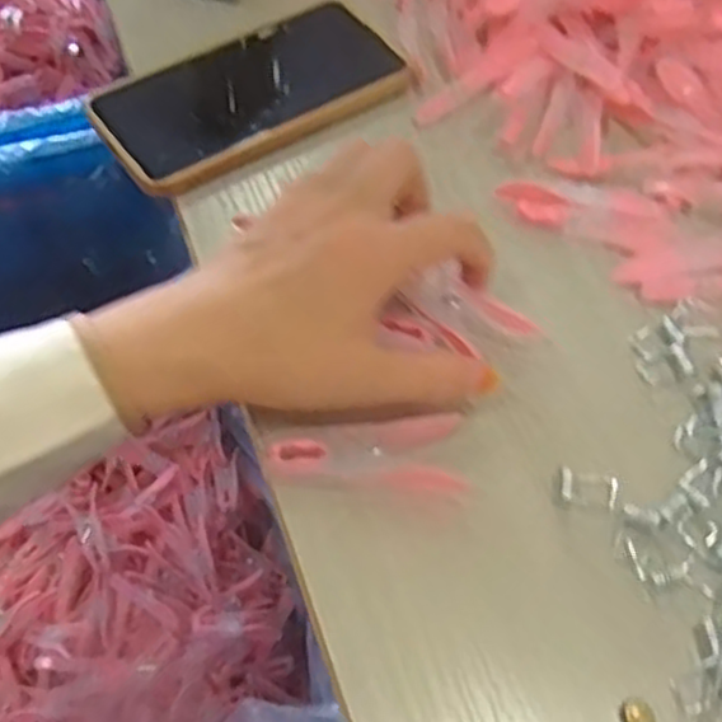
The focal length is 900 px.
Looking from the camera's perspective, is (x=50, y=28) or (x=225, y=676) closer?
(x=225, y=676)

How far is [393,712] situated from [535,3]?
36.6cm

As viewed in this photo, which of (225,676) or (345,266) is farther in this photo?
(225,676)

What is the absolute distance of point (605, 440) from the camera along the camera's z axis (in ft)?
1.231

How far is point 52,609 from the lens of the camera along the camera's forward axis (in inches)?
31.44

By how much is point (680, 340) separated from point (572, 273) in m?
0.056

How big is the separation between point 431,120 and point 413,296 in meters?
0.125

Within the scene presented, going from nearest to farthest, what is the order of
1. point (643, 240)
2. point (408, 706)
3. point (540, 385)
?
point (408, 706)
point (540, 385)
point (643, 240)

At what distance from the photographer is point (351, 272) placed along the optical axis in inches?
13.44

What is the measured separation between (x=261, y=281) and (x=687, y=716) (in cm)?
21.5

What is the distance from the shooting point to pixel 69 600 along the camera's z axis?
0.802m

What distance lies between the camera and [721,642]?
0.325m

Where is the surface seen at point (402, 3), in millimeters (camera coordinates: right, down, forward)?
(22, -199, 513)

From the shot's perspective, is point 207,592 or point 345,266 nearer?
point 345,266

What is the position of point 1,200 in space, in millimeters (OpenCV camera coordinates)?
(-369, -165, 912)

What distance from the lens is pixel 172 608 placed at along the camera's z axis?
0.805 metres

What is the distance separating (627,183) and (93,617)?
596 millimetres

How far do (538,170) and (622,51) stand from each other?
0.084m

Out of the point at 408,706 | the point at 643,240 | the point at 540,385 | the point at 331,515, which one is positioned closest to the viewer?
the point at 408,706

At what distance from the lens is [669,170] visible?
0.450m

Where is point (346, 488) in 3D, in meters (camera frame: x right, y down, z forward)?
(-0.006, 0.050, 0.349)

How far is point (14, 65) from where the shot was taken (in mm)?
1002

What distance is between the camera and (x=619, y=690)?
32.1 centimetres
